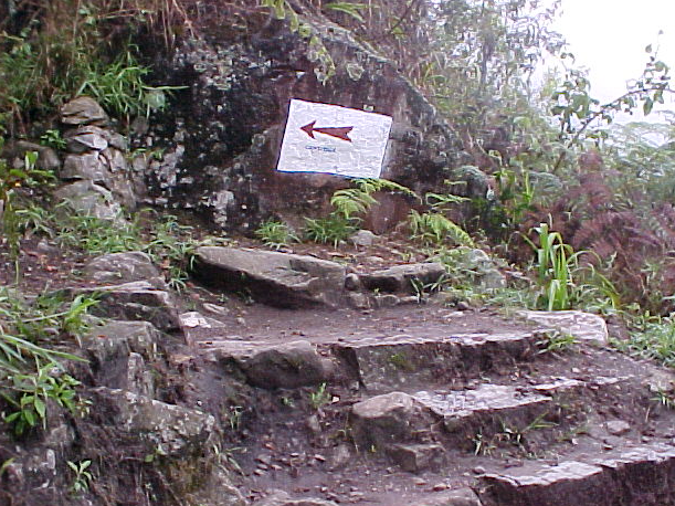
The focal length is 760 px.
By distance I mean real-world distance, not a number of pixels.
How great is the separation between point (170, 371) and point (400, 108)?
11.4ft

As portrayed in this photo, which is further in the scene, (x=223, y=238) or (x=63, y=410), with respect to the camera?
(x=223, y=238)

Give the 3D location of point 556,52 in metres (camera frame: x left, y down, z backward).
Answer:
(-2.28, -2.09, -7.93)

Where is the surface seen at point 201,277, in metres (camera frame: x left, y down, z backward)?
(0.81, 0.15, -4.55)

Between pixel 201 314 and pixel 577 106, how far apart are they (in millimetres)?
4036

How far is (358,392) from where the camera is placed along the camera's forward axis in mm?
3498

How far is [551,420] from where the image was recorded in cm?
358

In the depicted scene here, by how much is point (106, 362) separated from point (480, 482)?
155 cm

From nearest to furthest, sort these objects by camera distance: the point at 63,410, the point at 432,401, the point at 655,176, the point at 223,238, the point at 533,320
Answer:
the point at 63,410
the point at 432,401
the point at 533,320
the point at 223,238
the point at 655,176

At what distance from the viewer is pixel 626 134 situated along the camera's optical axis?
7001 mm

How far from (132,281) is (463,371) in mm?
1721

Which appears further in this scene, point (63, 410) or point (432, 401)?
point (432, 401)

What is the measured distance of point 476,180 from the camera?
241 inches

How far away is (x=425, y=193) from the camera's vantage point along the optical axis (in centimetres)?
601

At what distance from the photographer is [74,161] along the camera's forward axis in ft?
15.6

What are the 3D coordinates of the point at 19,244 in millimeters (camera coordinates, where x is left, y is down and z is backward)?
(1663, -43, -3985)

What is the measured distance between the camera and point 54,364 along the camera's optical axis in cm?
241

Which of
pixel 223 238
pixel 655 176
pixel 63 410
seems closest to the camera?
pixel 63 410

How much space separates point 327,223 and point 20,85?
2189mm

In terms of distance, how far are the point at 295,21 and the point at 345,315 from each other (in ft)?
5.96

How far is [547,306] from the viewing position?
15.6ft

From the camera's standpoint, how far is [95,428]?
2.47 metres

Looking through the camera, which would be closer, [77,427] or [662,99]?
[77,427]
